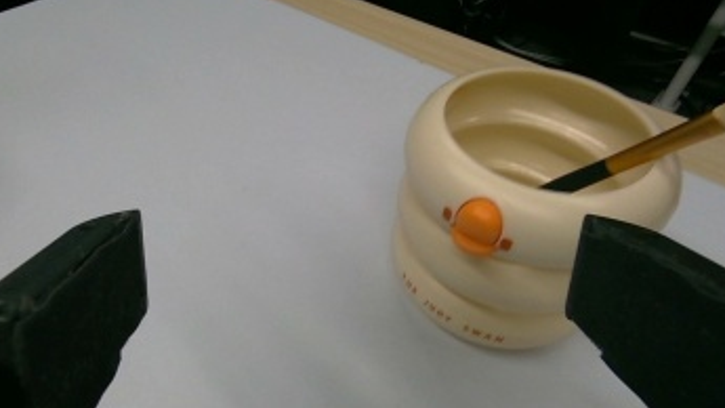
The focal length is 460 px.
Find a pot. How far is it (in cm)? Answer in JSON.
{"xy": [539, 215], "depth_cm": 15.3}
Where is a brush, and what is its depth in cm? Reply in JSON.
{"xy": [654, 148], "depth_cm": 15.2}
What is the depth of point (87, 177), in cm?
31.2
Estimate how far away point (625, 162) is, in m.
0.163
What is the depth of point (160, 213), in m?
0.287
